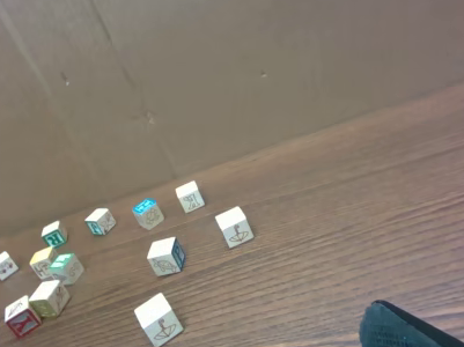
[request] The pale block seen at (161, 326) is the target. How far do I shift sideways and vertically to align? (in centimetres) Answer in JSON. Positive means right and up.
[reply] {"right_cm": -2.0, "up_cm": -18.4}
